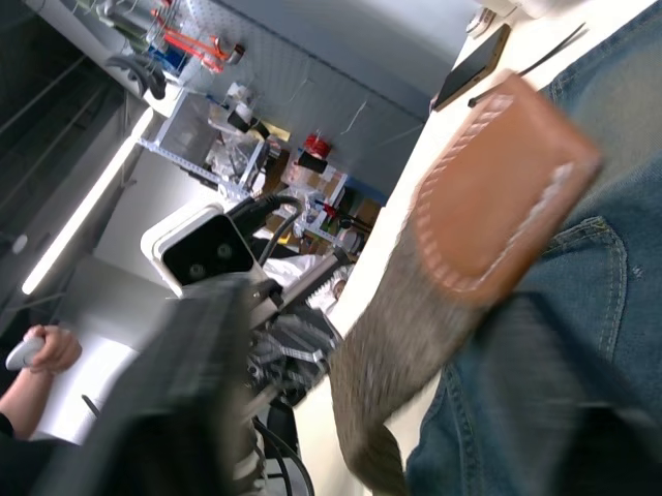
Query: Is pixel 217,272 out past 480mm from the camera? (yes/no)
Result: no
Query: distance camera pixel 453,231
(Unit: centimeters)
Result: about 8.3cm
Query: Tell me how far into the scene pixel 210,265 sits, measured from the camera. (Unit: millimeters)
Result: about 227mm
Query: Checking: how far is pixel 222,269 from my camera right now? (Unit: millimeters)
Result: about 229mm
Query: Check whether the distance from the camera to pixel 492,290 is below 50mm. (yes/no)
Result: no
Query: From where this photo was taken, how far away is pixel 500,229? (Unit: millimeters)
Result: about 73mm
